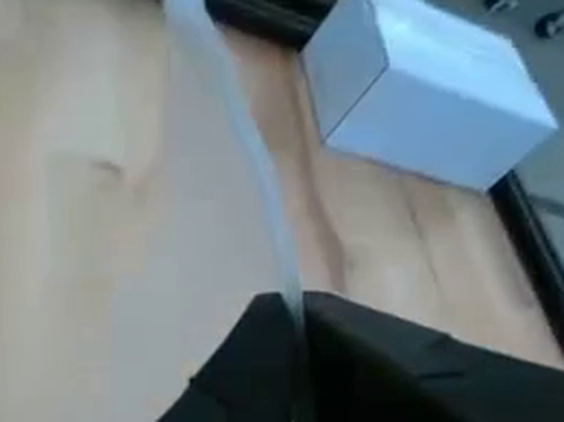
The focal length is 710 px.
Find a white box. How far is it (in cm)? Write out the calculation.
Position in the image: (430, 107)
Edges: (309, 43), (535, 145)
Span in the image = sqrt((535 - 309)**2 + (145 - 43)**2) = 248 px
Actual span ~ 18.2 cm
Distance from the camera = focal length * actual span / span in the image = 710 * 18.2 / 248 = 52.1 cm
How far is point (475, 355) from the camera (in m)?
0.073
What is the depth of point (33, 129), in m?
0.373
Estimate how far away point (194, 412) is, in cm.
6.7
